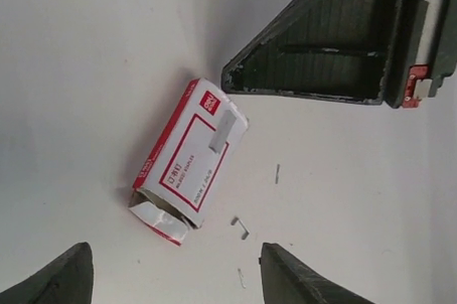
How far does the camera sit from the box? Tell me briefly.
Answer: The box lies at roughly 21.0cm from the camera.
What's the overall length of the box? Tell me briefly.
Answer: End to end, the box spans about 8.0cm.
